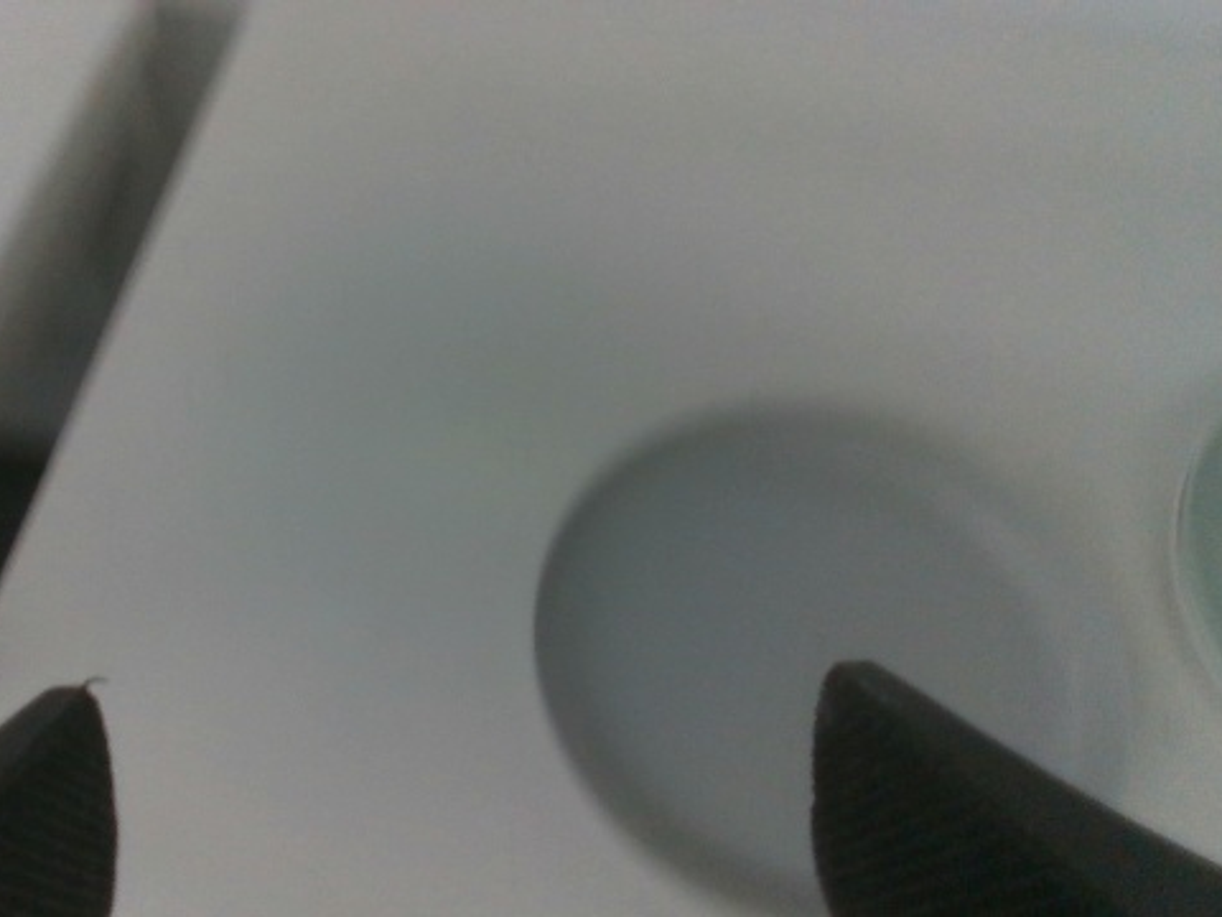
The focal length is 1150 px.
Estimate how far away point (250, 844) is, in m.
0.349
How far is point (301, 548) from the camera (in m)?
0.394
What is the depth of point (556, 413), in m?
0.419
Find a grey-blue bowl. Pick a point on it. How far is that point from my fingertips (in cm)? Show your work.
Where the fingertips would meet: at (479, 741), depth ≈ 11.9 cm
Grey-blue bowl: at (787, 635), depth ≈ 37.8 cm
Ahead = object depth - fingertip depth = 37.8 - 11.9 = 25.9 cm
Right of the fingertips ≈ 10.9 cm
Down from the fingertips ≈ 2.7 cm
Total distance = √(ahead² + right² + down²) = √(25.9² + 10.9² + 2.7²) = 28.2 cm
